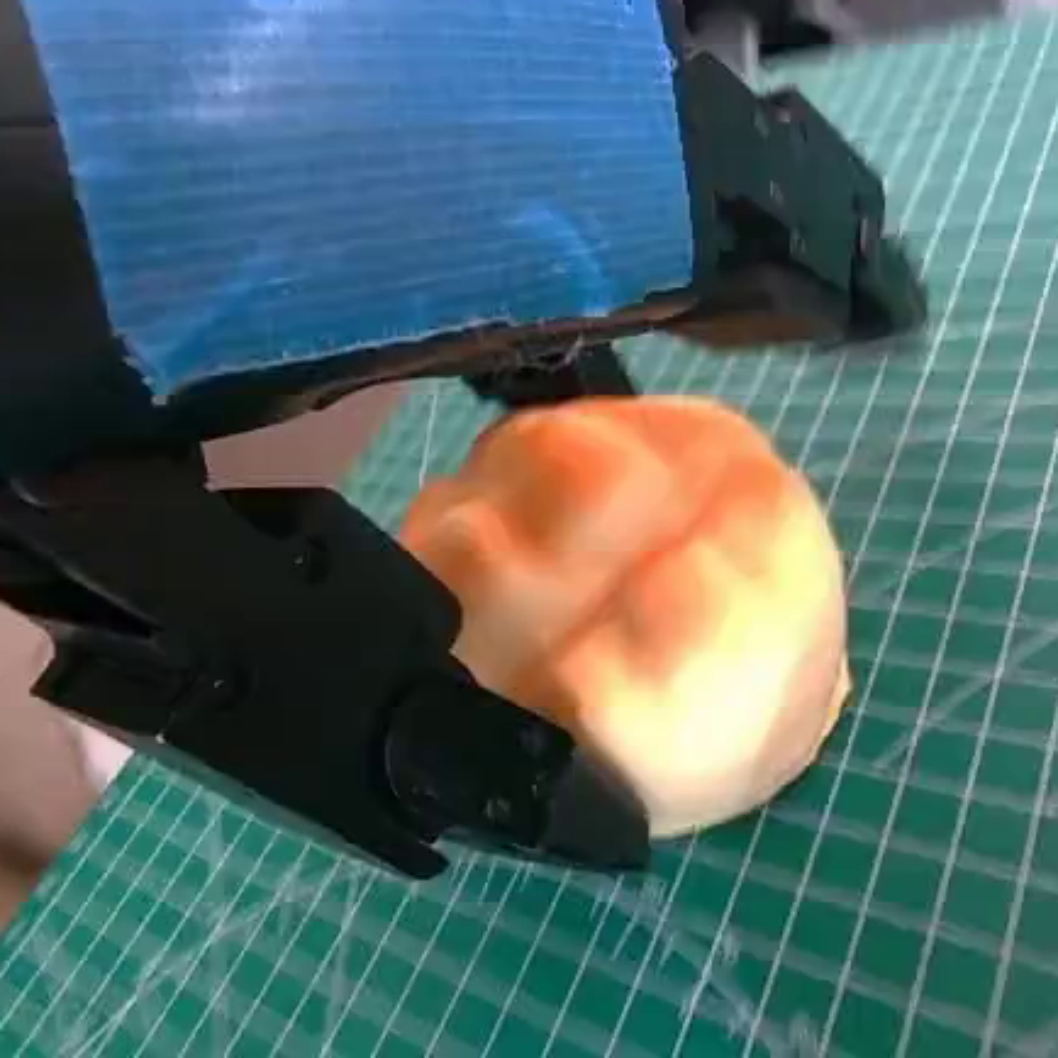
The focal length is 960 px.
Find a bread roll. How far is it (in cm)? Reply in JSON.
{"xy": [637, 559], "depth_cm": 13.1}
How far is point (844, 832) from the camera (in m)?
0.138
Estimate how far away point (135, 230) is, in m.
0.051
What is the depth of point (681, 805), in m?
0.125
